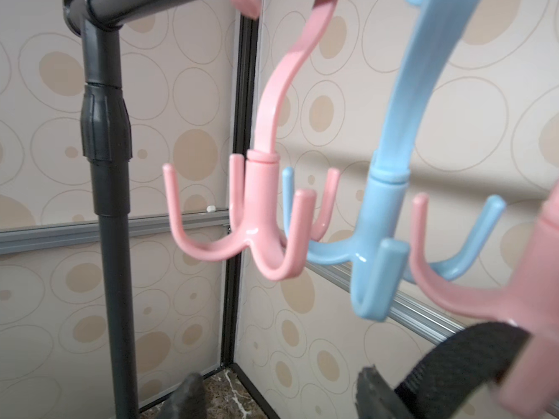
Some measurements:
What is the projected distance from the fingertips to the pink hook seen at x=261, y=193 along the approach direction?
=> Still 3.4 cm.
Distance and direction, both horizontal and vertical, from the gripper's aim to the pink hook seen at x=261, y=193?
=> That's 0.8 cm left and 5.1 cm up.
